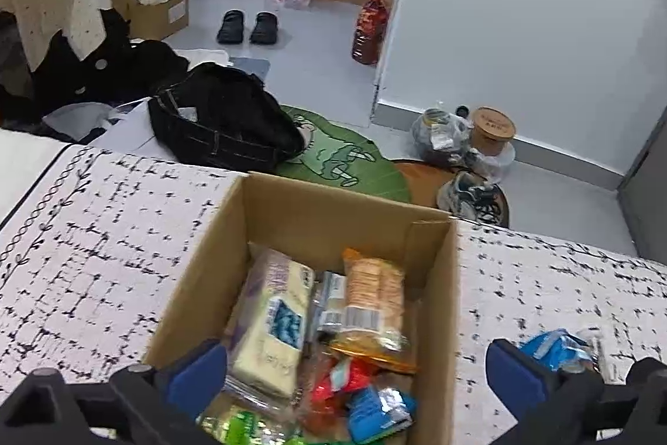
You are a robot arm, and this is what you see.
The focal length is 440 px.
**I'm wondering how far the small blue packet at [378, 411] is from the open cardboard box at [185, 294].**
~13.5 cm.

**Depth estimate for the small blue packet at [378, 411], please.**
~25.4 cm.

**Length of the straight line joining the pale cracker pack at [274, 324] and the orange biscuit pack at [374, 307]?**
~6.4 cm.

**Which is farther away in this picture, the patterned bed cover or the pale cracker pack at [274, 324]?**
The patterned bed cover.

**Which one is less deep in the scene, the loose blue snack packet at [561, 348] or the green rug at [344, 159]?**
The loose blue snack packet.

